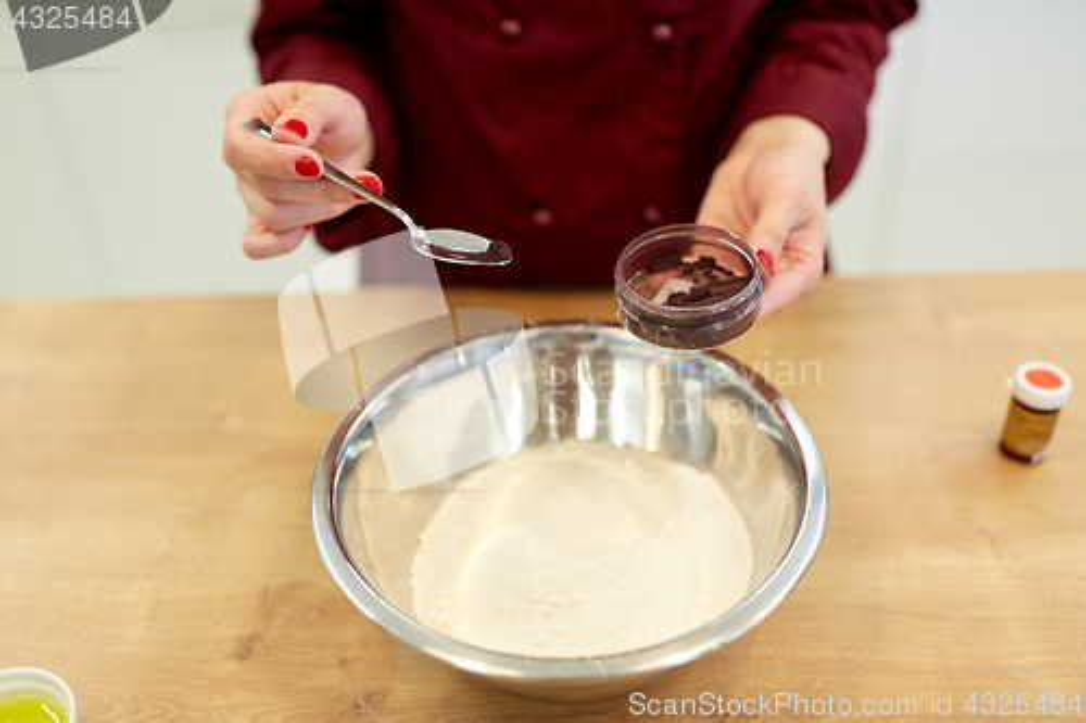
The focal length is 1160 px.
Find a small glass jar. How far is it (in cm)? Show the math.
Location: (687, 318)
Edge pixels: (615, 289), (761, 287)
Apparent size = √((761 − 615)² + (289 − 287)²) = 146 px
Actual size ≈ 6.5 cm
Distance = focal length × actual size ÷ apparent size = 1160 × 6.5 ÷ 146 = 51.6 cm
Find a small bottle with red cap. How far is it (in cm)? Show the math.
Location: (1034, 409)
Edge pixels: (1021, 461), (1047, 363)
Apparent size = √((1047 − 1021)² + (461 − 363)²) = 101 px
Actual size ≈ 5.0 cm
Distance = focal length × actual size ÷ apparent size = 1160 × 5.0 ÷ 101 = 57.4 cm
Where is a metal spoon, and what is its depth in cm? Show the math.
Location: (418, 235)
Edge pixels: (242, 124), (502, 265)
Apparent size = √((502 − 242)² + (265 − 124)²) = 296 px
Actual size ≈ 14.2 cm
Distance = focal length × actual size ÷ apparent size = 1160 × 14.2 ÷ 296 = 55.6 cm
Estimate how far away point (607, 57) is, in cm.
63.6
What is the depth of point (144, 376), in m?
0.68
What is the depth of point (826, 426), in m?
0.62
